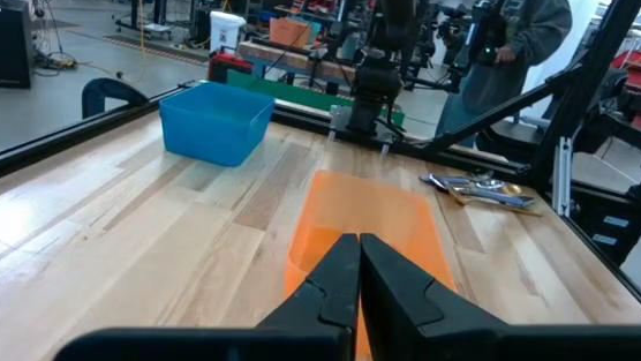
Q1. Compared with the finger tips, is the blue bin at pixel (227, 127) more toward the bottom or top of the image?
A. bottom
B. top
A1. B

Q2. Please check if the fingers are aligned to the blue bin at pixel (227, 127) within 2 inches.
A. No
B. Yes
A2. A

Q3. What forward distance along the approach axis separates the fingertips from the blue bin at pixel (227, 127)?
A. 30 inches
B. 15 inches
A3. B

